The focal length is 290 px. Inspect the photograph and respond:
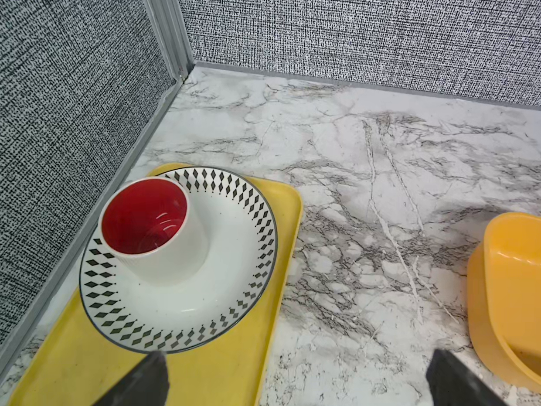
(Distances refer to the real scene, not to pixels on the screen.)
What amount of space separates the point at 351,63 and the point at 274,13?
0.516ft

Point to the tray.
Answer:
(211, 385)

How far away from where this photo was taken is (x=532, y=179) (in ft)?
1.268

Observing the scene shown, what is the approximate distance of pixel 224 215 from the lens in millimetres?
366

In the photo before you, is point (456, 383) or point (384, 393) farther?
point (384, 393)

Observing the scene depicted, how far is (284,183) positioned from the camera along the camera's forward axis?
0.384 m

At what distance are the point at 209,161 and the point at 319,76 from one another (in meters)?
0.273

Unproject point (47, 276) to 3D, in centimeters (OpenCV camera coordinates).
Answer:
(-28.2, 8.8, 40.0)

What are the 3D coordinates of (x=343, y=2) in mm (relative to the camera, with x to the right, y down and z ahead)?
(120, -304, 460)

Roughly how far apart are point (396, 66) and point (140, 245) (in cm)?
49.0

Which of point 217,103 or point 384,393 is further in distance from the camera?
point 217,103

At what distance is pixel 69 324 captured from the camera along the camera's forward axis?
0.313m

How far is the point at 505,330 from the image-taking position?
28.6 cm

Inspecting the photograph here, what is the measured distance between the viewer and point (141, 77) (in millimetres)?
508

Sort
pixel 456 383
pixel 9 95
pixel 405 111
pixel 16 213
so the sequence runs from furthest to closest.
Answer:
pixel 405 111
pixel 16 213
pixel 9 95
pixel 456 383

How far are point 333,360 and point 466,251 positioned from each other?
202 millimetres

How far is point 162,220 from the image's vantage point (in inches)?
13.05

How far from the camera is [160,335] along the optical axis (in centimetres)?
28.7
